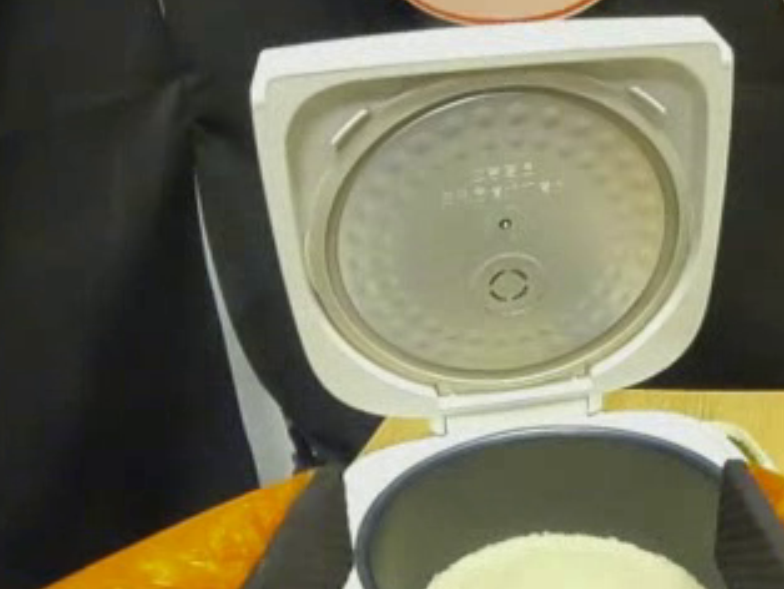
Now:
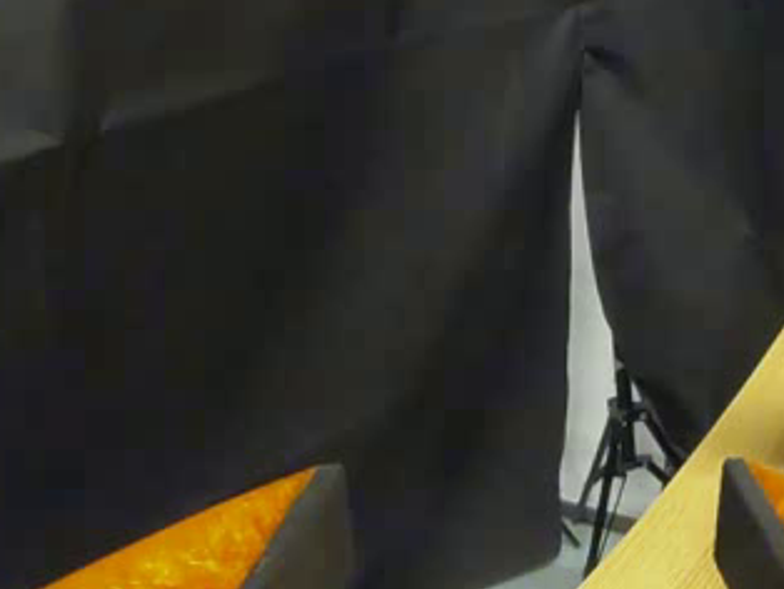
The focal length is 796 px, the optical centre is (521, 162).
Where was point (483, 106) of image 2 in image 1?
[84, 189]
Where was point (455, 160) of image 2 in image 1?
[62, 248]
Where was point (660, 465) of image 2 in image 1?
hidden
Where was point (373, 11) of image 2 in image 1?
out of view
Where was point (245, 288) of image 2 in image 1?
out of view
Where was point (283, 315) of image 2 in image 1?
out of view
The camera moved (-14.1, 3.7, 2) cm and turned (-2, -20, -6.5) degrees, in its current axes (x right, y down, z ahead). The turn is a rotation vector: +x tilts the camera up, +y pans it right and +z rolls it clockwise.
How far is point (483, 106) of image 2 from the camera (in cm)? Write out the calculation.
Match in image 1: (84, 189)
Lens distortion: too large to triangulate
Estimated depth ~ 89.1 cm
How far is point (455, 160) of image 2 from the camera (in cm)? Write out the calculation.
Match in image 1: (62, 248)
Lens distortion: too large to triangulate
Estimated depth ~ 86.4 cm
